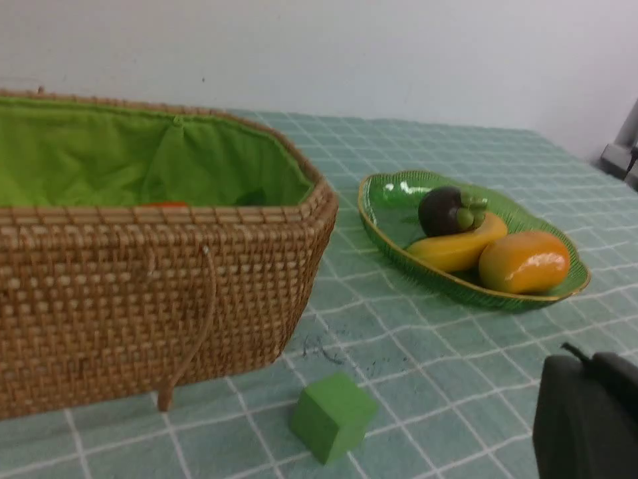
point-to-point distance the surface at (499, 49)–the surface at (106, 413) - 898 mm
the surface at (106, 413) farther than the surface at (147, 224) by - 50 mm
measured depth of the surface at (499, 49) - 1023 mm
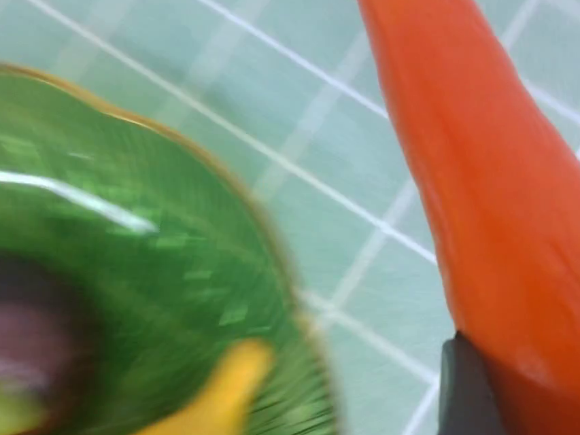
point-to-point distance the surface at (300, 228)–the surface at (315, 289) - 29 mm
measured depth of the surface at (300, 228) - 276 mm
